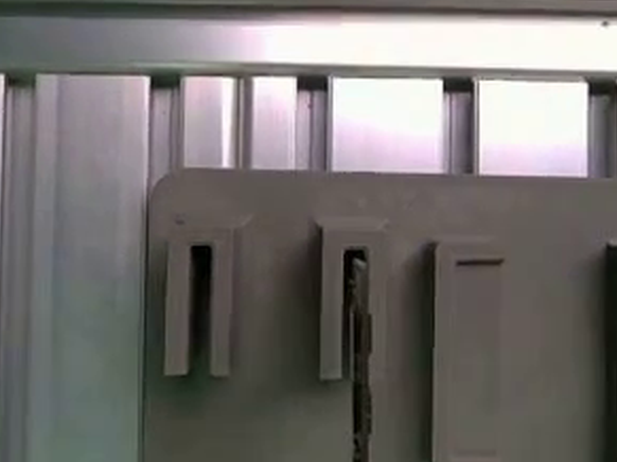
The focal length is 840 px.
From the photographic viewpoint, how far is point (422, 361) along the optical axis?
220 mm

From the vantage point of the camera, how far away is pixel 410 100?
8.88 inches

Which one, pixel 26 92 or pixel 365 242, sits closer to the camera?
pixel 365 242

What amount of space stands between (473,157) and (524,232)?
2.4cm

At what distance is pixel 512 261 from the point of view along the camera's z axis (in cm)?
22.0

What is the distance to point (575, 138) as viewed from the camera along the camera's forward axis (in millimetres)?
226

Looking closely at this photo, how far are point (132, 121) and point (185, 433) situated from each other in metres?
0.083

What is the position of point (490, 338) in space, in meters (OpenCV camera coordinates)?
(0.046, 0.027, 0.214)

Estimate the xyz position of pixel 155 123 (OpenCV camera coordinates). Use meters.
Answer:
(-0.041, -0.029, 0.226)

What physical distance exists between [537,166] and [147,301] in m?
0.110

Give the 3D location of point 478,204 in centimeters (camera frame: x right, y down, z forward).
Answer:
(4.4, -0.7, 22.0)

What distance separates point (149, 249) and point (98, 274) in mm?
16

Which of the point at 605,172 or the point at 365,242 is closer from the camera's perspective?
the point at 365,242

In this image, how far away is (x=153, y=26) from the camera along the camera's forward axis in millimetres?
224

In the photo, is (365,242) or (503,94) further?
(503,94)

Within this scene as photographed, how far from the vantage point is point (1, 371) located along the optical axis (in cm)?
22.5

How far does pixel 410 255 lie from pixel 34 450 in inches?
4.41

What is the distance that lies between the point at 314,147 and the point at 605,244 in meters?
0.081

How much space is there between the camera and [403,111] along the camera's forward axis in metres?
0.226

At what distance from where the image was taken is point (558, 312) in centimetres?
22.1

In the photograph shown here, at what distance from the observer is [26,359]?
8.86 inches
